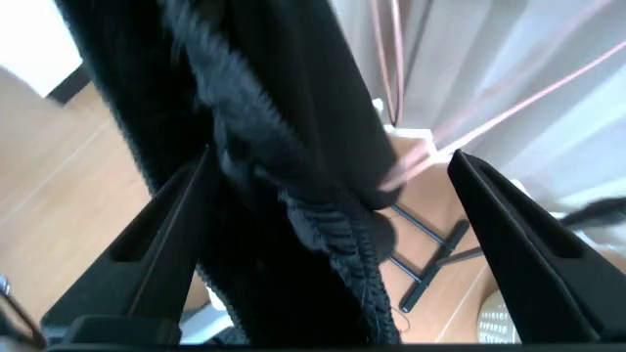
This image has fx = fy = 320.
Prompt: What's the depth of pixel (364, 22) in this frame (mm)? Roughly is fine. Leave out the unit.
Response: 963

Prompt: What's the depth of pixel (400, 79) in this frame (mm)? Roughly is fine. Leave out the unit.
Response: 1023

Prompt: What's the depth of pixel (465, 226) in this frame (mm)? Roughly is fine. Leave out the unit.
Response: 1158

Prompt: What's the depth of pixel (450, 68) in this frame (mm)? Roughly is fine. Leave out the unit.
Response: 937

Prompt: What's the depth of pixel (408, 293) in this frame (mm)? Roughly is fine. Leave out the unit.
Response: 1124

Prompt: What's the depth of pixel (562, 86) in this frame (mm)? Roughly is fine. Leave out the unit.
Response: 739

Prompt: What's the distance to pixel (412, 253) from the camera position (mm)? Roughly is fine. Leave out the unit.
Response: 1174

